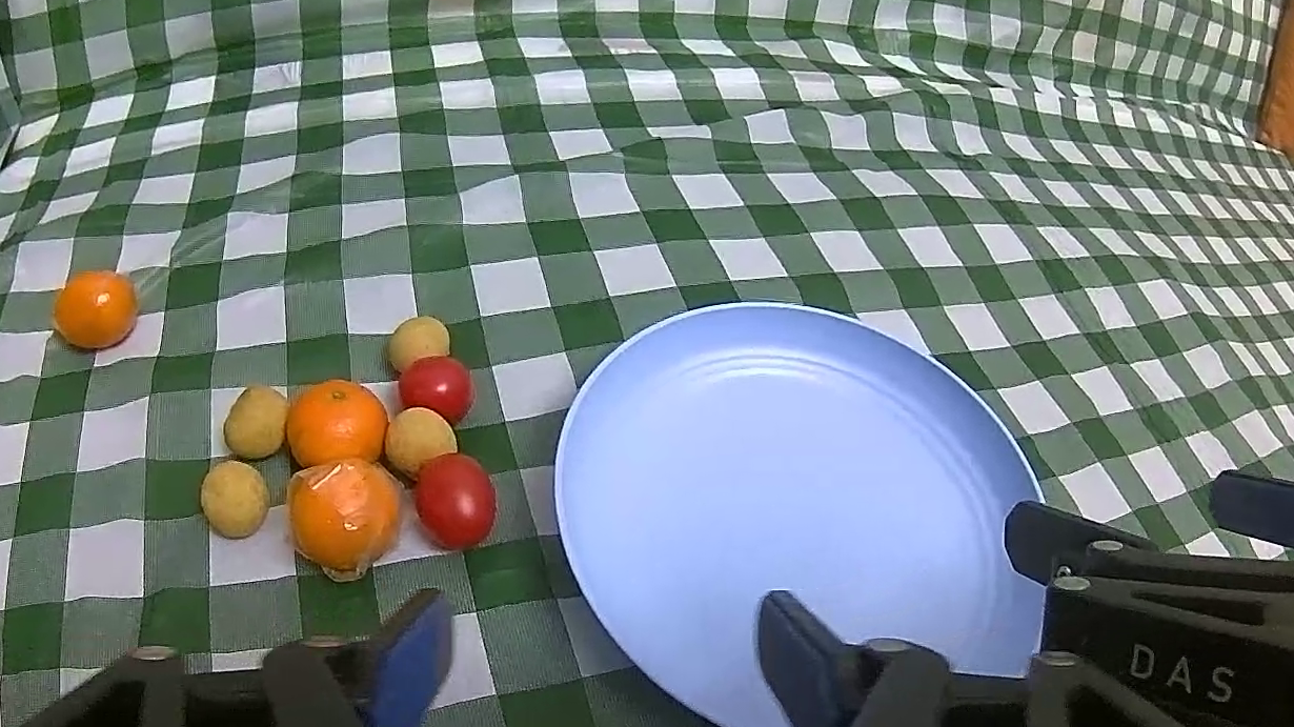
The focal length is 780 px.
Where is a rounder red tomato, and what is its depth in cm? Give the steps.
Pixel: (437, 388)
Endpoints: (400, 374), (474, 398)
Size in the image = √((474 - 400)² + (398 - 374)²) = 78 px
Physical size ≈ 3.1 cm
Depth = focal length · physical size / size in the image = 780 · 3.1 / 78 = 31.0 cm
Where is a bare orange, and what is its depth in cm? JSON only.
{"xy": [335, 423], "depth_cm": 26.9}
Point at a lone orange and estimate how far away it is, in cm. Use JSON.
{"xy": [96, 308], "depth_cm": 28.1}
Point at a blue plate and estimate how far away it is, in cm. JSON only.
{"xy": [790, 473], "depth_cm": 30.7}
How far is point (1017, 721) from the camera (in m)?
0.080
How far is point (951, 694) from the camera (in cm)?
8.5
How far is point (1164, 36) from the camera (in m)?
0.619
